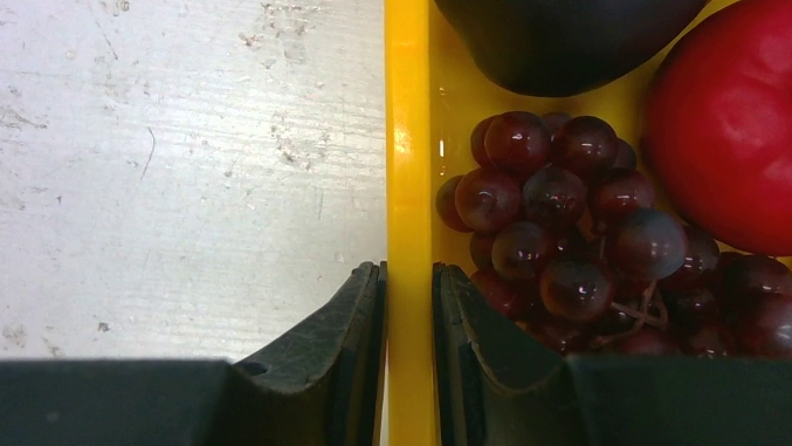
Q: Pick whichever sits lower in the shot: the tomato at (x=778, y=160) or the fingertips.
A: The fingertips.
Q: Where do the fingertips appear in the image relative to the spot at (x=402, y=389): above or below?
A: Above.
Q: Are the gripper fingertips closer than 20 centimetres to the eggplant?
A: Yes.
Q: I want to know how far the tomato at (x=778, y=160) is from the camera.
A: About 13.9 centimetres.
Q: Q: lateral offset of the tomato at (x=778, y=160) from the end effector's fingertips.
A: Right 10.2 centimetres.
